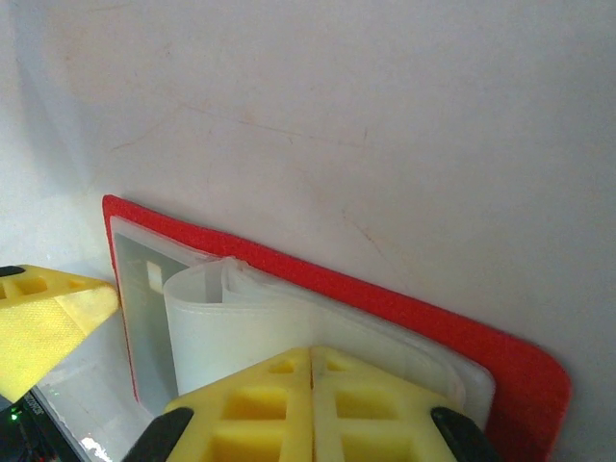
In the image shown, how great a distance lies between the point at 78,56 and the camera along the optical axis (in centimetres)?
14.7

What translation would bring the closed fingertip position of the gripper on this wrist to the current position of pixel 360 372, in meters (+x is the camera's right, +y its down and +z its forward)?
(0.010, -0.005, -0.017)

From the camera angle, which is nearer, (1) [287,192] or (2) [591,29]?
(2) [591,29]

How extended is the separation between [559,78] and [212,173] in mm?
87

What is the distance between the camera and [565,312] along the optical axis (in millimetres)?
63

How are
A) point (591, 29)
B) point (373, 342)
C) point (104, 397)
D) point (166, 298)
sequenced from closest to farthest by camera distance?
point (591, 29) → point (373, 342) → point (166, 298) → point (104, 397)

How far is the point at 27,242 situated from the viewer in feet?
0.826

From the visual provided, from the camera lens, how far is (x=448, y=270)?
7.4 centimetres

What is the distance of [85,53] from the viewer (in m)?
0.144

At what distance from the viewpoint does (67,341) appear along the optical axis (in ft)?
0.523

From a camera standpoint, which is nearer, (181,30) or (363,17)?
(363,17)

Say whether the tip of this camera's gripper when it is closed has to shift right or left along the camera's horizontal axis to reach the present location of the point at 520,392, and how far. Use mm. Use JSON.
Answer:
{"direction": "right", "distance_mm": 38}

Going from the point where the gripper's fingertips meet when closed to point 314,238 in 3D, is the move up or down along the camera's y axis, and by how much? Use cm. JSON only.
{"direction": "up", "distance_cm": 3.2}

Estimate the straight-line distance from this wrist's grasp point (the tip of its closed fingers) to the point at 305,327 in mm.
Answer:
10

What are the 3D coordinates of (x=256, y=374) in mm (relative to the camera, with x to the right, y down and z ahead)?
(-10, 29, 76)

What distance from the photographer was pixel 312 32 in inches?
3.16

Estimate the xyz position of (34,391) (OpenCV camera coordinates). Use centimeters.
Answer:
(-25.2, 14.9, 34.7)

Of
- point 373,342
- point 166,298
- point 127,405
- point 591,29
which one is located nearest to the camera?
point 591,29

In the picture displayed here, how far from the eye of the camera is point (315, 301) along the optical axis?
0.093 metres

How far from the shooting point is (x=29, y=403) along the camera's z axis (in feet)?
1.156

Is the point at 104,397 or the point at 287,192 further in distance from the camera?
the point at 104,397

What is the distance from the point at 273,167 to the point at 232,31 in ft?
0.117

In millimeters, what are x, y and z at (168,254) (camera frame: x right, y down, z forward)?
(-46, 8, 128)

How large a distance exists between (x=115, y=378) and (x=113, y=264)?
3.29 inches

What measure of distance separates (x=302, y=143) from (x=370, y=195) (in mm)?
21

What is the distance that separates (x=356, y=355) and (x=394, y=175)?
0.042m

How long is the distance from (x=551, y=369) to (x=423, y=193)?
3.8cm
